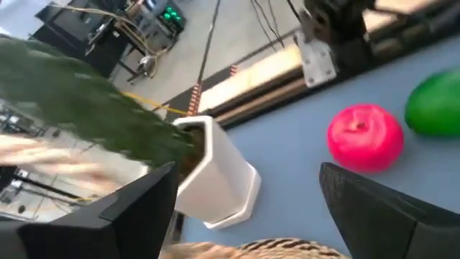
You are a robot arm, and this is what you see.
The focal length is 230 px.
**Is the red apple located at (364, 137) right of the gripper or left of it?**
right

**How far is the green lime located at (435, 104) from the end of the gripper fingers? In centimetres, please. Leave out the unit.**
23.8

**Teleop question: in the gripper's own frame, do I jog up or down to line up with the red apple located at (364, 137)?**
down

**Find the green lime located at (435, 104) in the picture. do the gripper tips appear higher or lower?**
lower

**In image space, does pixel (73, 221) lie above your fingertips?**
no

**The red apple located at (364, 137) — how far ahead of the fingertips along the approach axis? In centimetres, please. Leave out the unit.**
13.4

